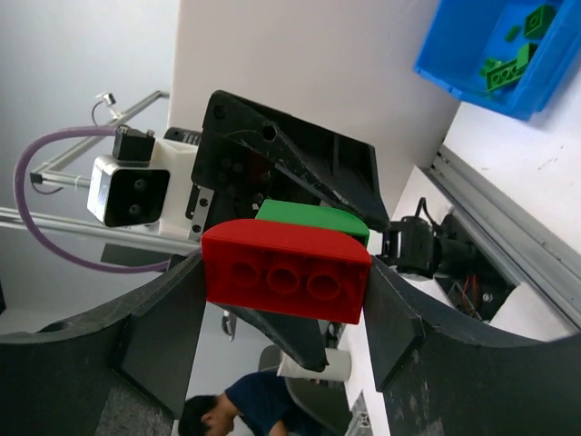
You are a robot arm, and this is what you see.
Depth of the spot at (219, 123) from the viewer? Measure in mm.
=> 199 millimeters
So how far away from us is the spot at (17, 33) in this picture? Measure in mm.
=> 1779 millimeters
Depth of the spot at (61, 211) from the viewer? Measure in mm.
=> 2519 millimeters
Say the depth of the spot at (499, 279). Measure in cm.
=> 47.9 centimeters
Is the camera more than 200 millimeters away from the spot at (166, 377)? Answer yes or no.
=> No
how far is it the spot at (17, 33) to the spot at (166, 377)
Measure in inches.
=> 93.6 inches
